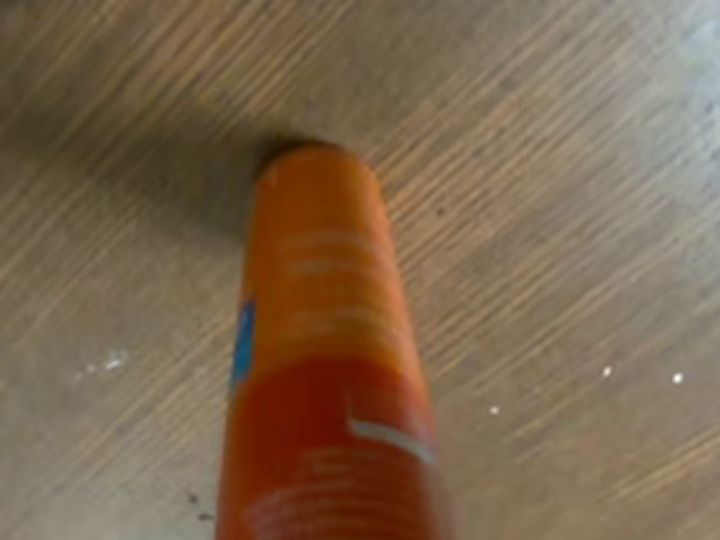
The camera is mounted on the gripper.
Between pixel (x=555, y=488) and pixel (x=106, y=202), the one that comes first in depth is pixel (x=106, y=202).
The distance from the camera to pixel (x=482, y=440) is 20.4 cm.
Measured from the camera, pixel (x=588, y=315) is 18.7 cm away.
Between pixel (x=653, y=516) and pixel (x=380, y=207), the nearer to the camera turns out to be pixel (x=380, y=207).
The actual distance between pixel (x=555, y=488) and pixel (x=106, y=202) is close to 13.4 cm.
